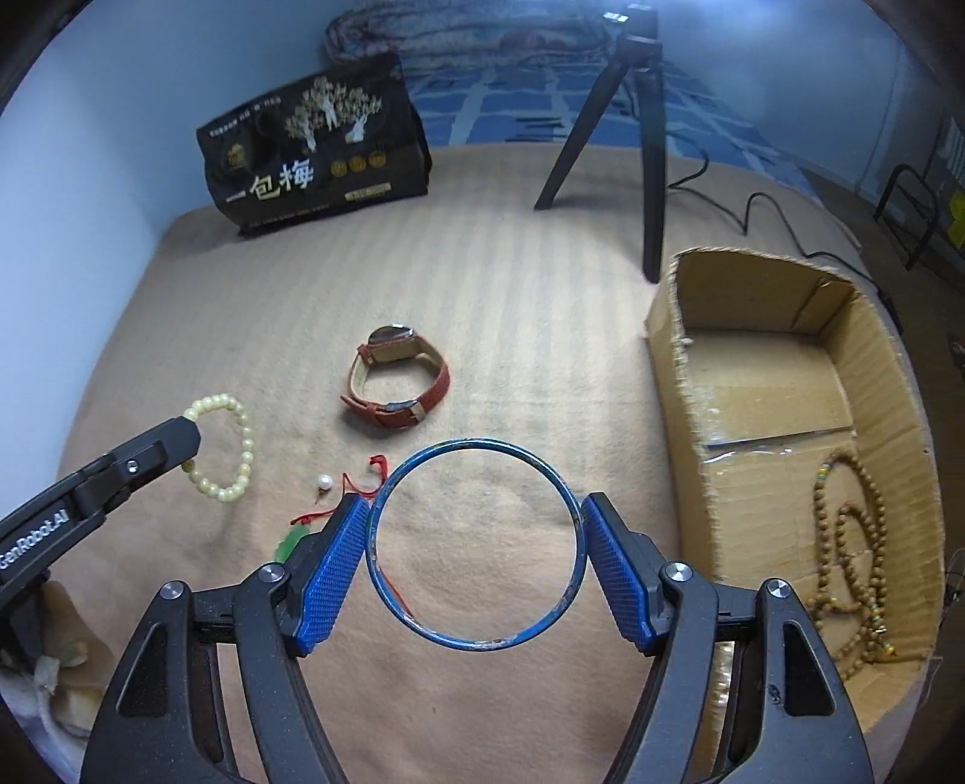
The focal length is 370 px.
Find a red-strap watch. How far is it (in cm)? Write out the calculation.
Position in the image: (390, 344)
Endpoints: (364, 417), (426, 340)
Size in pixels = √((426 - 364)² + (417 - 340)²) = 99 px
True size ≈ 5.7 cm
Depth = focal length · true size / size in pixels = 370 · 5.7 / 99 = 21.3 cm
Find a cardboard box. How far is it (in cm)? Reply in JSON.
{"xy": [778, 366], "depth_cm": 18.0}
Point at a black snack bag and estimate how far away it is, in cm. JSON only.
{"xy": [333, 142], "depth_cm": 26.4}
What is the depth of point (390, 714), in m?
0.13
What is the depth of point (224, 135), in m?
0.24
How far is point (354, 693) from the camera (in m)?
0.14
